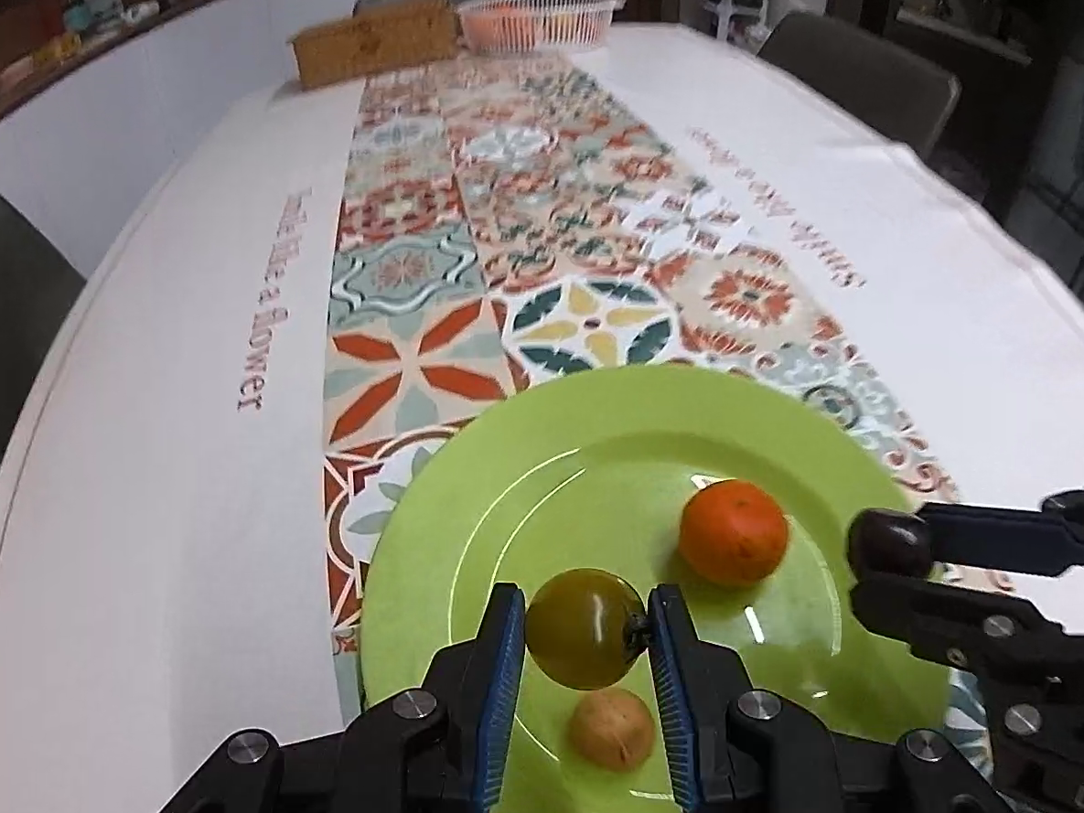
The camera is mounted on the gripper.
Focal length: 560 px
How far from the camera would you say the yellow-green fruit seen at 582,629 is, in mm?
Looks like 111 mm.
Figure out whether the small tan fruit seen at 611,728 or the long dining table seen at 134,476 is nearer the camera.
Should be the small tan fruit.
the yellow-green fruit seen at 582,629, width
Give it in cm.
roughly 2.6 cm
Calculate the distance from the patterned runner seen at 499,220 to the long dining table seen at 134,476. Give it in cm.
approx 29.0 cm
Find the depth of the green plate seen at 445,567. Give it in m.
Estimated at 0.199 m.
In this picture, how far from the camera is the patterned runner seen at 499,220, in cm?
Close to 36.7 cm.
